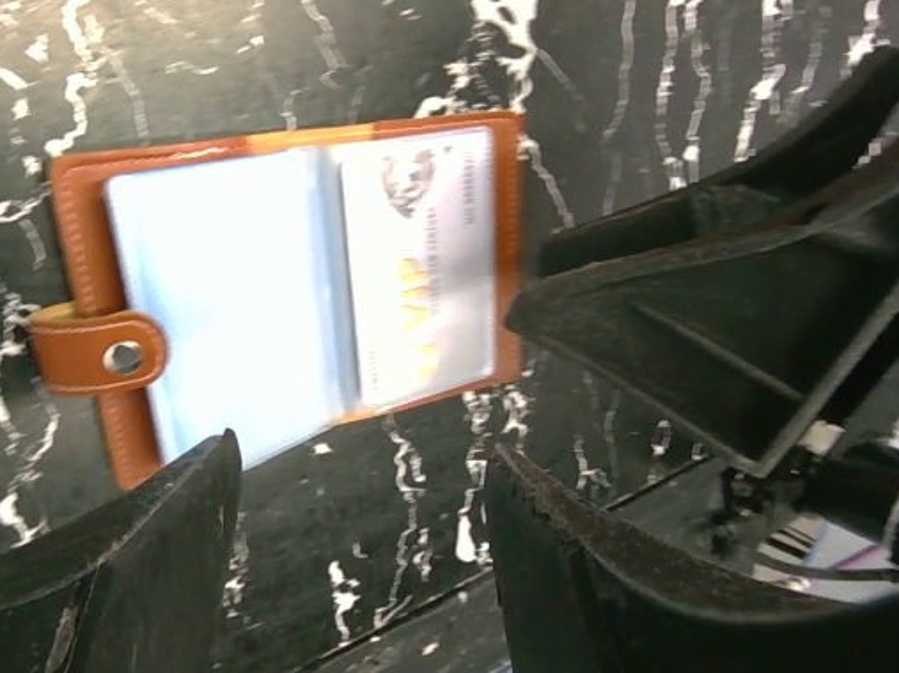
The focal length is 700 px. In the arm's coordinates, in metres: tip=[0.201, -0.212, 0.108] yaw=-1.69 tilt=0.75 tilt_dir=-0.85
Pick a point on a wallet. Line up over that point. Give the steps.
Wallet: at (282, 286)
Spot straight below the gripper: (220, 350)
Offset right in the image ≈ 0.022 m
Offset up in the image ≈ 0.018 m
Image right, in the arm's axes = (cos(yaw), sin(yaw)) = (cos(-1.69), sin(-1.69)) = (-0.119, -0.993)
Image up, in the arm's axes = (-sin(yaw), cos(yaw)) = (0.993, -0.119)
Move = offset right × image right + offset up × image up = 0.022 × (-0.119, -0.993) + 0.018 × (0.993, -0.119) = (0.015, -0.024) m
New position = tip + move = (0.201, -0.212) + (0.015, -0.024) = (0.216, -0.236) m
Length of the move = √(0.015² + (-0.024)²) = 0.028 m
Lined up before the move (within 0.02 m)? 0.028 ≥ 0.02, so no
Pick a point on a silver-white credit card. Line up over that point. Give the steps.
Silver-white credit card: at (421, 229)
Spot straight below the gripper: (220, 350)
Offset right in the image ≈ 0.075 m
Offset up in the image ≈ 0.032 m
Image right, in the arm's axes = (cos(yaw), sin(yaw)) = (cos(-1.69), sin(-1.69)) = (-0.119, -0.993)
Image up, in the arm's axes = (-sin(yaw), cos(yaw)) = (0.993, -0.119)
Move = offset right × image right + offset up × image up = 0.075 × (-0.119, -0.993) + 0.032 × (0.993, -0.119) = (0.023, -0.078) m
New position = tip + move = (0.201, -0.212) + (0.023, -0.078) = (0.224, -0.290) m
Length of the move = √(0.023² + (-0.078)²) = 0.081 m
Lined up before the move (within 0.02 m)? 0.081 ≥ 0.02, so no
